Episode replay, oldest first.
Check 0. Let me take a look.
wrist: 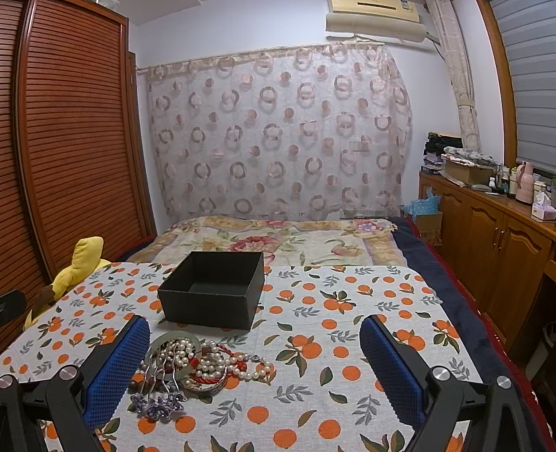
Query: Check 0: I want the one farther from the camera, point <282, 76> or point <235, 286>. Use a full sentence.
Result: Between point <282, 76> and point <235, 286>, the more distant from the lens is point <282, 76>.
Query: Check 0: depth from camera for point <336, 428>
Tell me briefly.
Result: Looking through the camera, point <336, 428> is about 18 cm away.
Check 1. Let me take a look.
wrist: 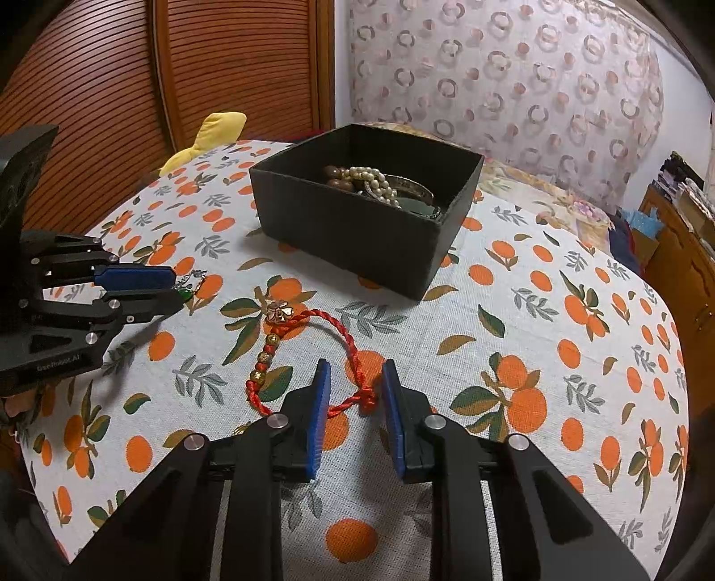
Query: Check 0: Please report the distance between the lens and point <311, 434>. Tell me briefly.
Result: The camera sees point <311, 434> at a depth of 18 cm.
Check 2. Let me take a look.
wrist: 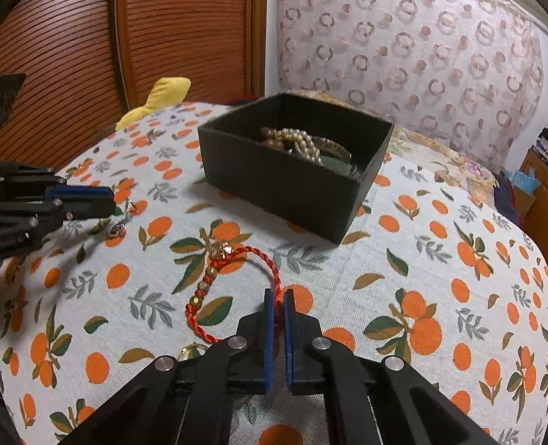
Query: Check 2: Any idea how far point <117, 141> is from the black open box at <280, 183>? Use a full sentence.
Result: The black open box at <280, 183> lies at a distance from point <117, 141> of about 31 cm.
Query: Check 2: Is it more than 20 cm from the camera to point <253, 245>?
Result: no
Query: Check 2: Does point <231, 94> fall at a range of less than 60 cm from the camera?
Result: no
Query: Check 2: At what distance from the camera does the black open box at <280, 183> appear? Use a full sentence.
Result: The camera's distance to the black open box at <280, 183> comes out to 15 cm.
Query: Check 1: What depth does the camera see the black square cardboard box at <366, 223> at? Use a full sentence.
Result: The camera's distance to the black square cardboard box at <366, 223> comes out to 14 cm.
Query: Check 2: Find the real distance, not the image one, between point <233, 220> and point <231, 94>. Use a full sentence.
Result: Point <231, 94> lies at a distance from point <233, 220> of about 116 cm.
